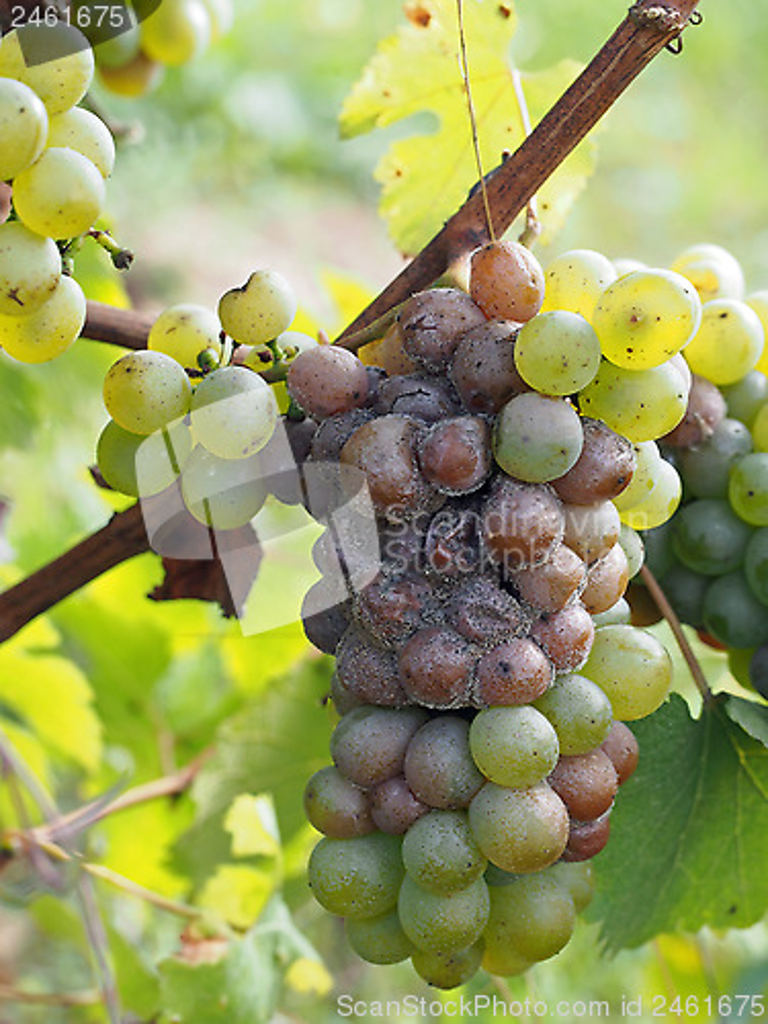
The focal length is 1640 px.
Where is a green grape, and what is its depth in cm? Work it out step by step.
Pixel: (646, 318)
Endpoints: (603, 349), (691, 287)
Apparent span = sqrt((691 - 603)^2 + (349 - 287)^2) = 108 px
Real span ≈ 1.8 cm
Distance from the camera = focal length * real span / apparent span = 1640 * 1.8 / 108 = 27.3 cm
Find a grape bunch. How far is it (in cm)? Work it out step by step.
Pixel: (484, 599)
Endpoints: (441, 986), (527, 254)
Apparent span = sqrt((527 - 441)^2 + (986 - 254)^2) = 737 px
Real span ≈ 12.4 cm
Distance from the camera = focal length * real span / apparent span = 1640 * 12.4 / 737 = 27.6 cm
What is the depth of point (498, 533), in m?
0.267
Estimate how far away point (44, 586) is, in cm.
33.1
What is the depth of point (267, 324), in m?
0.291
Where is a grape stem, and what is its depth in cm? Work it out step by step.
Pixel: (678, 633)
Endpoints: (644, 566), (711, 701)
Apparent span = sqrt((711 - 644)^2 + (701 - 566)^2) = 151 px
Real span ≈ 3.1 cm
Distance from the camera = focal length * real span / apparent span = 1640 * 3.1 / 151 = 33.7 cm
